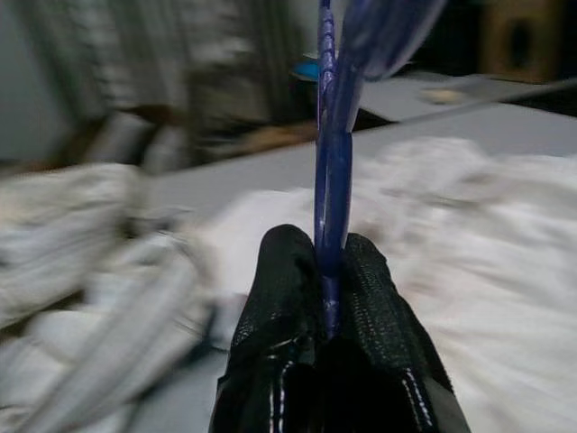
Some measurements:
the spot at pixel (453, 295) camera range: 10.8 in
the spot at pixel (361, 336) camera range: 2.5 in
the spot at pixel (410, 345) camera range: 2.4 in
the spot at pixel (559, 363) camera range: 8.4 in
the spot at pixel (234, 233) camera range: 14.2 in
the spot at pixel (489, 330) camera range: 9.5 in
